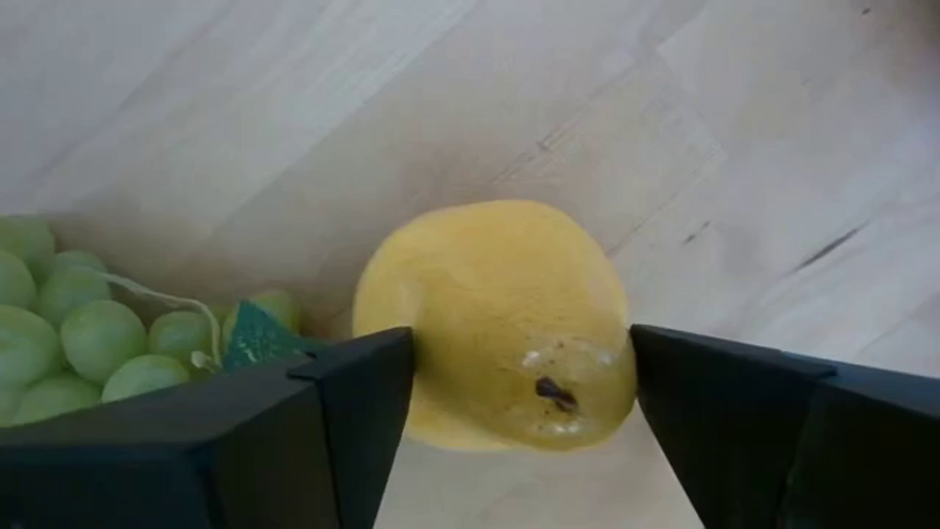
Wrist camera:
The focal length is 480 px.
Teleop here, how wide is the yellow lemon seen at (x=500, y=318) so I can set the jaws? Approx. 7.3 centimetres
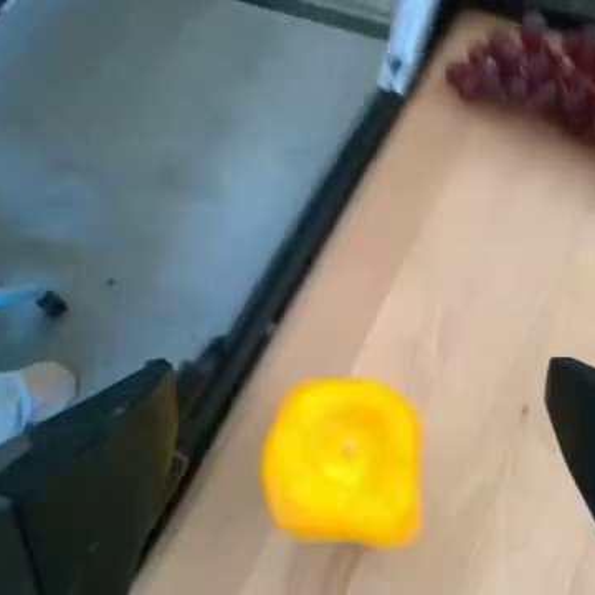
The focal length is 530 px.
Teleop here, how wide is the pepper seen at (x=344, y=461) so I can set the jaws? Approx. 6.6 centimetres
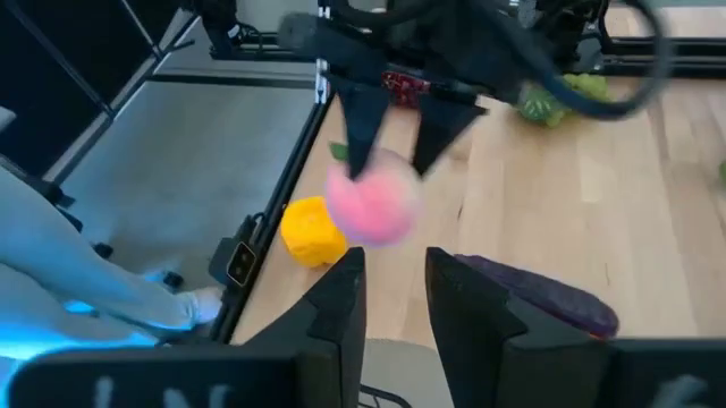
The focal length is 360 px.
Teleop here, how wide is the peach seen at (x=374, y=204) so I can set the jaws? Approx. 7.1 centimetres
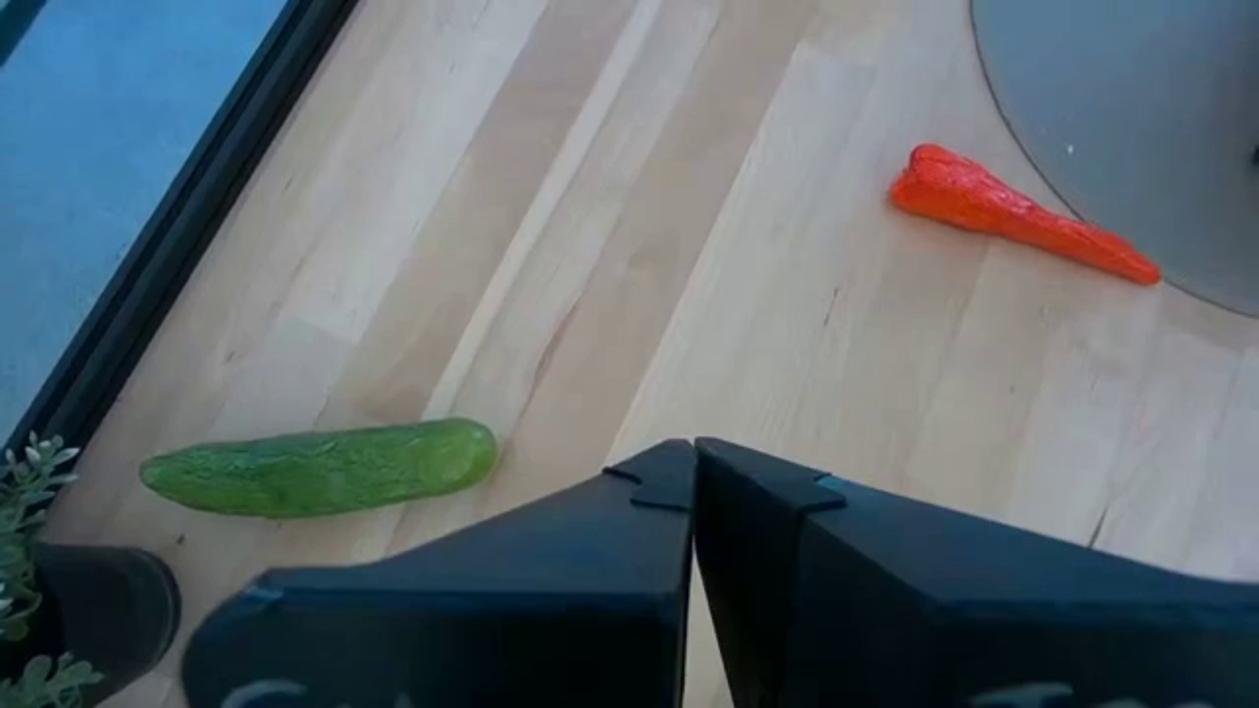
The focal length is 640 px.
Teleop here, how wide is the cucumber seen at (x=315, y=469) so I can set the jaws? Approx. 3.9 centimetres
